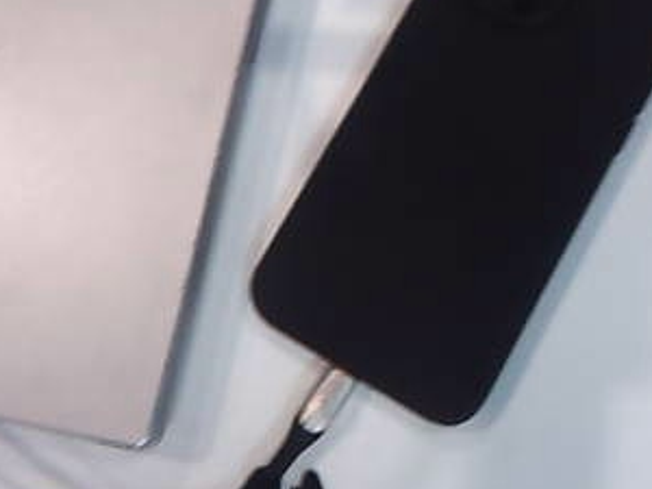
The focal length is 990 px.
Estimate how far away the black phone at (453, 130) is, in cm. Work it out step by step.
Real size ≈ 7.7 cm
Opposite edges: (364, 82), (586, 203)
Size in pixels = sqrt((586 - 364)^2 + (203 - 82)^2) = 253 px
Depth = focal length * real size / size in pixels = 990 * 7.7 / 253 = 30.1 cm
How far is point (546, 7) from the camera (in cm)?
31.0
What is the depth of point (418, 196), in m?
0.296
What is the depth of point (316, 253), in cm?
29.8
